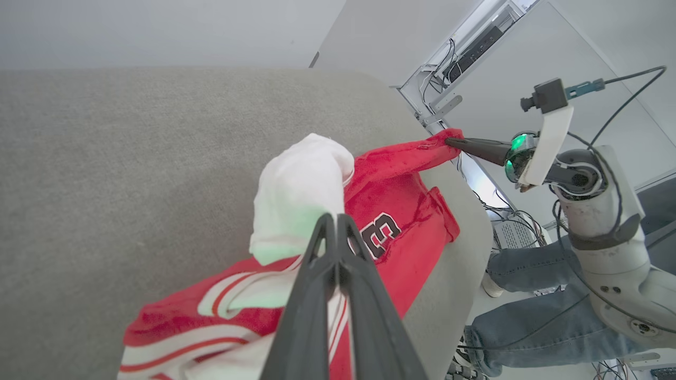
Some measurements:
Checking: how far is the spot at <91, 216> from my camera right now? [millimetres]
183
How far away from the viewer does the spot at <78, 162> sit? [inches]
7.8
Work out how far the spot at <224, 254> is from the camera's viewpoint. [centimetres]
21.6
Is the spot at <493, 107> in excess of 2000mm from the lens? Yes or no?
No.
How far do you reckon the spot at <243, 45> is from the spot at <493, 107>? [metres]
1.243
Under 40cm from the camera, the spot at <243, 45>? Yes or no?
No.
